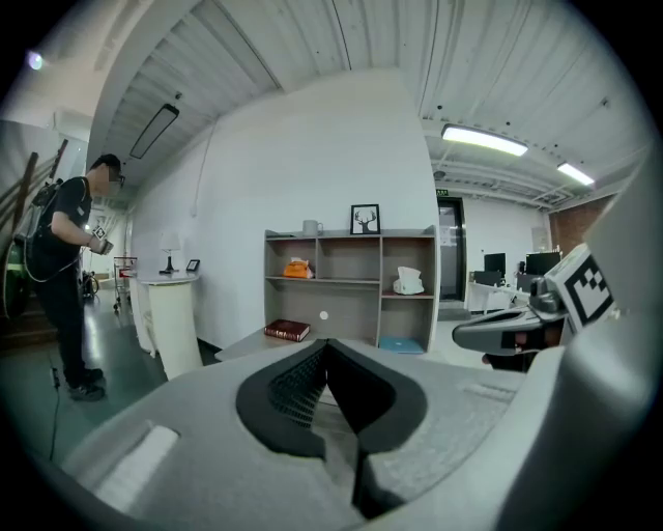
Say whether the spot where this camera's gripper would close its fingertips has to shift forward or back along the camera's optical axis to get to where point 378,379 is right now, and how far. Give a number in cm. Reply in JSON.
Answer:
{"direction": "back", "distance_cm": 5.3}

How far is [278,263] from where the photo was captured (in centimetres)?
96.4

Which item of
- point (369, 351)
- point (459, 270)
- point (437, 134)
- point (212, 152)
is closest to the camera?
point (369, 351)

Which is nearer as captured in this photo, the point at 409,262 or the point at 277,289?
the point at 409,262

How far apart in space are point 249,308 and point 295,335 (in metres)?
0.487

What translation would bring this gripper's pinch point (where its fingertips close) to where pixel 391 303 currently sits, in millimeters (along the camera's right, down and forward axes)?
(329, 163, 689)

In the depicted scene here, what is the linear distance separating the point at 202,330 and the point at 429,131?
3268mm

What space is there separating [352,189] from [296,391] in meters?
0.947

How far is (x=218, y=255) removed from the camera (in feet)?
3.687

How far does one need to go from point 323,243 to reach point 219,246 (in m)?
0.903

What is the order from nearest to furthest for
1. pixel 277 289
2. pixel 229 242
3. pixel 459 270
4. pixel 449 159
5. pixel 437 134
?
pixel 277 289
pixel 229 242
pixel 437 134
pixel 449 159
pixel 459 270

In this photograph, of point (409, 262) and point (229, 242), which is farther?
point (229, 242)

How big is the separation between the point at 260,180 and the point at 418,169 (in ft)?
3.470

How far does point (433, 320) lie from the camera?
631 millimetres

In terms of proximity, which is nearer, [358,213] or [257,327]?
[358,213]

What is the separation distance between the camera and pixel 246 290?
1045 mm

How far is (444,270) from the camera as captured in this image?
3088mm

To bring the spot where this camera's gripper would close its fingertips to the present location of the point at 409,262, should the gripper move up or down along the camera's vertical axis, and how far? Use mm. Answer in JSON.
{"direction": "up", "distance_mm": 56}

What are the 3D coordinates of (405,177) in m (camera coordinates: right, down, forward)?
(0.441, -0.492, 0.781)

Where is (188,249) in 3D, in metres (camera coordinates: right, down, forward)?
(-1.407, -0.140, 1.252)

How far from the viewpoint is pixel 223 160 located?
114.9cm

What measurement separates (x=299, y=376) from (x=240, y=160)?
156.5 centimetres

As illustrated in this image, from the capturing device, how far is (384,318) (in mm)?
805

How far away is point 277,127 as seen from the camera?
1.004 meters

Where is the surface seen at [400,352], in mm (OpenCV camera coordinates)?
(339, 420, 646)

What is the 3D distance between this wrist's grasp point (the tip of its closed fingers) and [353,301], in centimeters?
76.8

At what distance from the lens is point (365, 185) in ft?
2.750
